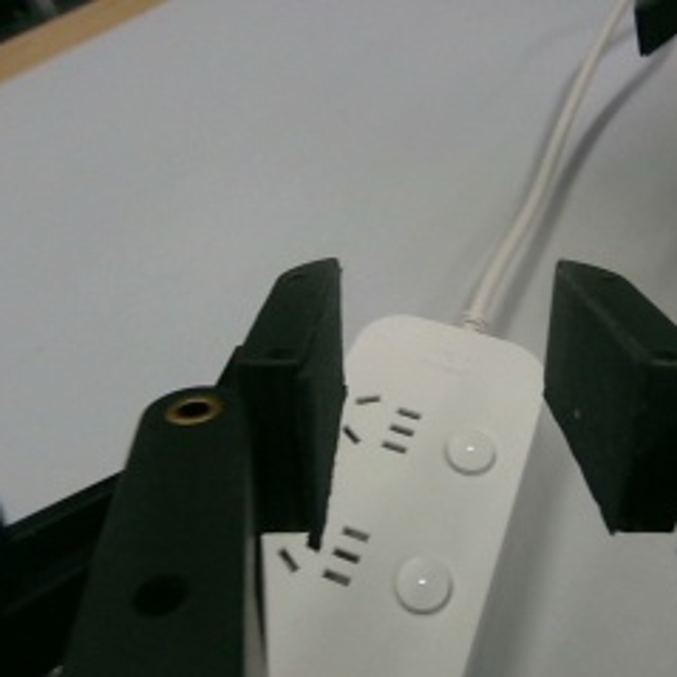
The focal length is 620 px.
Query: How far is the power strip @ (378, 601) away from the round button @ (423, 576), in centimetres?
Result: distance from the power strip @ (378, 601) to the round button @ (423, 576) is roughly 1.4 centimetres
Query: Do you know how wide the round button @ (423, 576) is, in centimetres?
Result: The round button @ (423, 576) is roughly 1.4 centimetres across.
